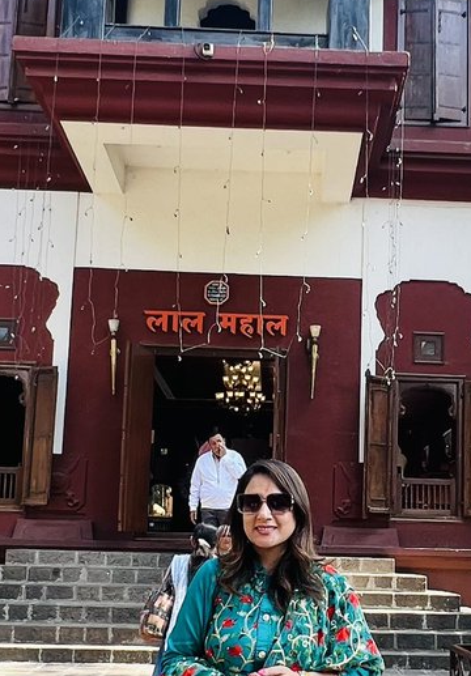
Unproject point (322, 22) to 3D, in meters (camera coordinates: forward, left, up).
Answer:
(13.26, -1.21, 4.31)

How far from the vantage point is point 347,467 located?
1168 centimetres

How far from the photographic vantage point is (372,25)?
42.4 feet

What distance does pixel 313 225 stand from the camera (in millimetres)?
12322

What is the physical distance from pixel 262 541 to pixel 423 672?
23.1ft

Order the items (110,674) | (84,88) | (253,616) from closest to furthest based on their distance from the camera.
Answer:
(253,616) → (110,674) → (84,88)

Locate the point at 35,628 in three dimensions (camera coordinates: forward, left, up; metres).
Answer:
(9.15, 1.97, -2.88)

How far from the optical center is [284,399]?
39.2ft

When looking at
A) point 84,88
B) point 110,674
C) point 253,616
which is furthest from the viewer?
point 84,88

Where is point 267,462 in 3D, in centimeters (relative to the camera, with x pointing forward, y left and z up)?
(249, -9, -33)

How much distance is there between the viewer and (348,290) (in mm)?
12161

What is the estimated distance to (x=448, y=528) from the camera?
1146 centimetres

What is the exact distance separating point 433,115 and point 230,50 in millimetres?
3308

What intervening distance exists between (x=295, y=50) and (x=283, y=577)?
8950mm

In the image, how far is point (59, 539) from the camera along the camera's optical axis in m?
11.2

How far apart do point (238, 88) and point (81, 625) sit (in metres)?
5.96

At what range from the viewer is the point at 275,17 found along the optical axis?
1320 cm

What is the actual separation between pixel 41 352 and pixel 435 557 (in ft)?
18.1

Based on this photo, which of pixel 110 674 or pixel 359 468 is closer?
pixel 110 674

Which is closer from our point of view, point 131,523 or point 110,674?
point 110,674

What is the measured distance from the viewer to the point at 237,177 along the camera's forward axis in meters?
12.3

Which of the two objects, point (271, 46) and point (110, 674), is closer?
point (110, 674)

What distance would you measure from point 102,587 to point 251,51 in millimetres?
6033
